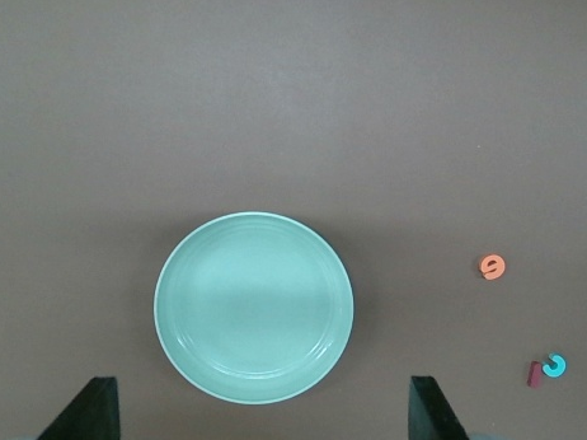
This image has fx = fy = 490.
Operator: lateral offset of the green plate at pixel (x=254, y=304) from the end effector's fingertips.
a) left 33 millimeters b) right 33 millimeters
Robot: a)
Operator: What's the depth of the green plate in this frame?
a) 512 millimeters b) 736 millimeters
Robot: a)
